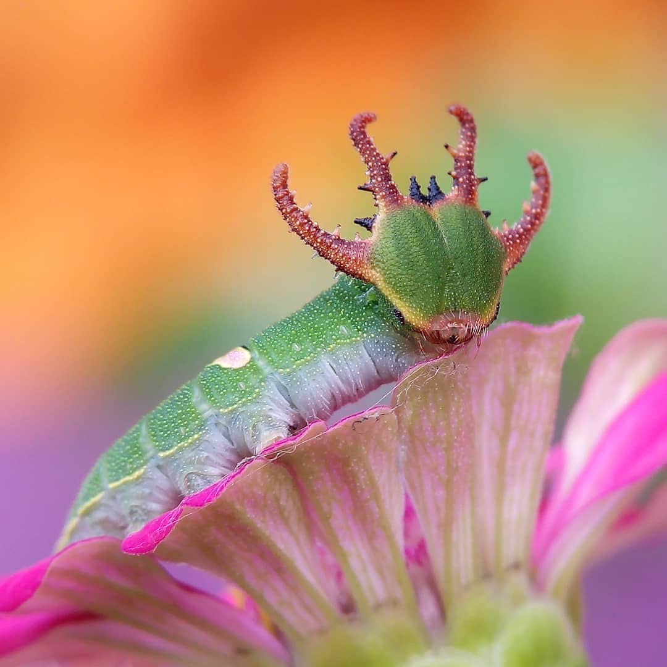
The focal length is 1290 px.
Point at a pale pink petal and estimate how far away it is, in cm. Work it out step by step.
Position in the image: (303, 526)
Edge pixels: (127, 550), (401, 504)
Apparent span = sqrt((401 - 127)**2 + (550 - 504)**2) = 278 px
True span ~ 1.2 cm
Distance = focal length * true span / apparent span = 1290 * 1.2 / 278 = 5.6 cm
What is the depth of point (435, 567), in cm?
5.7
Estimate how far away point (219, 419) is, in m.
0.059
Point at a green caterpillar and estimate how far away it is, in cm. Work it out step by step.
Position in the image: (325, 338)
Edge pixels: (62, 545), (542, 161)
Apparent span = sqrt((542 - 62)**2 + (545 - 161)**2) = 615 px
True span ~ 2.7 cm
Distance = focal length * true span / apparent span = 1290 * 2.7 / 615 = 5.7 cm
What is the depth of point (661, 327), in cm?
6.9
